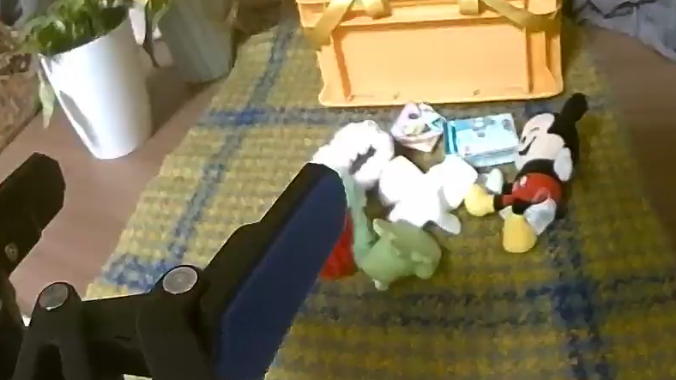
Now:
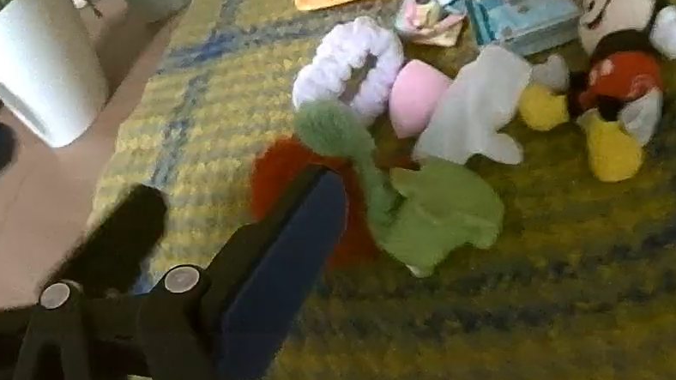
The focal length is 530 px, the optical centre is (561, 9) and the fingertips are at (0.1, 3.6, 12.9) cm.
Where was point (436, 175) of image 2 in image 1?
[402, 227]
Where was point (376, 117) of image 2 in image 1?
[369, 188]
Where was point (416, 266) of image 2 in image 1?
[379, 281]
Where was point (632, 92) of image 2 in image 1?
[535, 198]
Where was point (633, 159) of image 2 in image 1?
[529, 240]
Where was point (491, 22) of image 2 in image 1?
[457, 140]
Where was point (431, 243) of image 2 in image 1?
[391, 267]
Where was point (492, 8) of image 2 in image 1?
[460, 130]
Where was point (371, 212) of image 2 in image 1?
[356, 243]
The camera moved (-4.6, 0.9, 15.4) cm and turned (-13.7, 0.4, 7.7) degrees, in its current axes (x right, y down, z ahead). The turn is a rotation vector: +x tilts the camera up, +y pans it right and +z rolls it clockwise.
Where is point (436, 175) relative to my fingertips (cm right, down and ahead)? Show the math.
Match in image 1: (402, 227)
Lens distortion: too large to triangulate
Depth ≈ 25.2 cm
Right of the camera ≈ -6.3 cm
Down from the camera ≈ 8.3 cm
Offset = (right, down, depth) - fingertips = (-6.3, 8.3, 25.2) - (0.1, 3.6, 12.9) = (-6.4, 4.7, 12.3) cm
Between the fingers? no
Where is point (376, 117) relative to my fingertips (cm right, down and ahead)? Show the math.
Match in image 1: (369, 188)
Lens distortion: too large to triangulate
Depth ≈ 31.2 cm
Right of the camera ≈ -11.6 cm
Down from the camera ≈ 6.7 cm
Offset = (right, down, depth) - fingertips = (-11.6, 6.7, 31.2) - (0.1, 3.6, 12.9) = (-11.7, 3.1, 18.3) cm
Between the fingers? no
